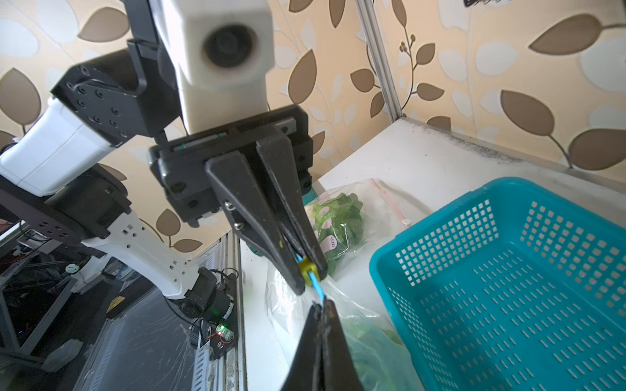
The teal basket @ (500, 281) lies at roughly 34 cm from the camera.
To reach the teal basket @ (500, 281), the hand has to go right.
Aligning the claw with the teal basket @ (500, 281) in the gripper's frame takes 28 cm to the right and 18 cm down.
